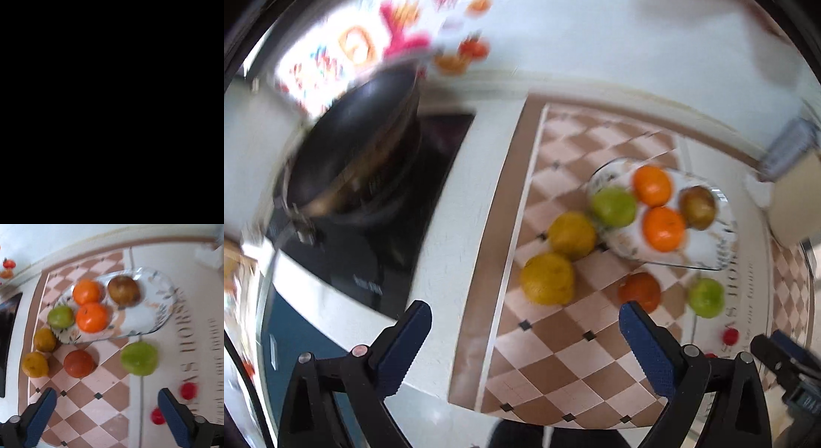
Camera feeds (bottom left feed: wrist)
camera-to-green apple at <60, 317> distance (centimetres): 29.2
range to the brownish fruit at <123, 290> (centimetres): 24.8
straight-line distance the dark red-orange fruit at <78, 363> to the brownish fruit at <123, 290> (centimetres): 15.4
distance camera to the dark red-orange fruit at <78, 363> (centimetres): 25.4
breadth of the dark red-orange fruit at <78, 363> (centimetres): 5.8
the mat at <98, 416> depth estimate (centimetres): 26.6
